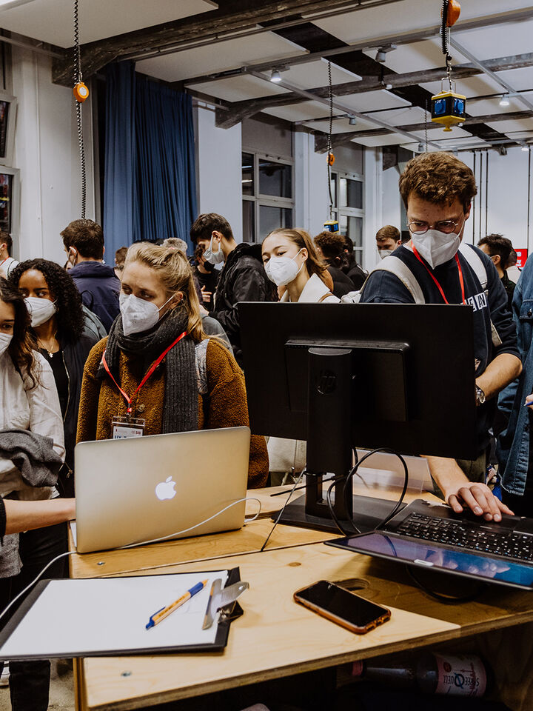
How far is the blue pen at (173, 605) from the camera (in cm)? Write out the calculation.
Edges: (145, 626), (207, 581)
Real size across the line of sight ≈ 12.9 cm
Apparent size = √((207 - 145)² + (626 - 581)²) = 77 px
Focal length ≈ 670 px
Distance from the camera = focal length × real size / apparent size = 670 × 12.9 / 77 = 112.2 cm
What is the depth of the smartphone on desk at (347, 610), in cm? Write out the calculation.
Edges: (302, 587), (381, 624)
Real size across the line of sight ≈ 14.9 cm
Apparent size = √((381 - 302)² + (624 - 587)²) = 87 px
Distance from the camera = focal length × real size / apparent size = 670 × 14.9 / 87 = 114.7 cm
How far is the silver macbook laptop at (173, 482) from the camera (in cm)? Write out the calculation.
Edges: (75, 498), (247, 480)
Real size across the line of sight ≈ 36.9 cm
Apparent size = √((247 - 75)² + (498 - 480)²) = 173 px
Distance from the camera = focal length × real size / apparent size = 670 × 36.9 / 173 = 142.9 cm
